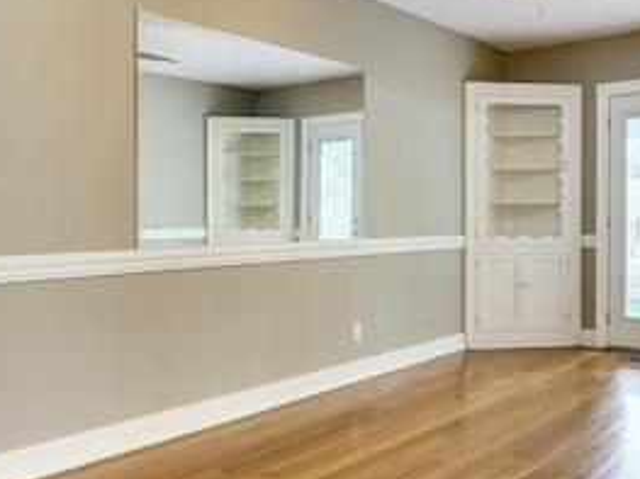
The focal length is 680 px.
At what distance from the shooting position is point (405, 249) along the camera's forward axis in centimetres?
505

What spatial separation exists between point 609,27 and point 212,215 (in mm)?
3868

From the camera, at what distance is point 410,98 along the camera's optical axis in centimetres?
509

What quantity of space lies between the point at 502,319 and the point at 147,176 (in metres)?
3.32

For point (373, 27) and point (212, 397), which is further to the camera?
point (373, 27)

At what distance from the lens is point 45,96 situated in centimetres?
322

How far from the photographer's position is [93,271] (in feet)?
11.1

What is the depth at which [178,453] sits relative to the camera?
11.2ft

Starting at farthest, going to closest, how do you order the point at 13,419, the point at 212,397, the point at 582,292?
the point at 582,292 → the point at 212,397 → the point at 13,419

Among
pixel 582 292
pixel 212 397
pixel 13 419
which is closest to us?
pixel 13 419

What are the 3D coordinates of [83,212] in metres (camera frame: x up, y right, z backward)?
(0.13, -1.05, -3.36)

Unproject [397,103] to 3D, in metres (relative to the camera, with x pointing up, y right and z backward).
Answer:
(1.01, 0.60, -5.00)

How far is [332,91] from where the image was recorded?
574 centimetres

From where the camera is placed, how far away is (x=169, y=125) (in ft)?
20.8

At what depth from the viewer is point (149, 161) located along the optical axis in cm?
627

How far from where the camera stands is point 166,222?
6.38 meters

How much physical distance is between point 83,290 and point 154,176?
307cm

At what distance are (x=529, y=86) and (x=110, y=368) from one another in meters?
4.00

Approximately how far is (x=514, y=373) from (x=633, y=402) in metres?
0.99

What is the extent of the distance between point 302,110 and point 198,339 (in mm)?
2911

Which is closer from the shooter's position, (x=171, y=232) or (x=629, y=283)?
(x=629, y=283)

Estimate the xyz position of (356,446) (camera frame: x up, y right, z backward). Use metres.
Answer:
(-1.02, 0.20, -3.38)

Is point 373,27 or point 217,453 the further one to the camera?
point 373,27
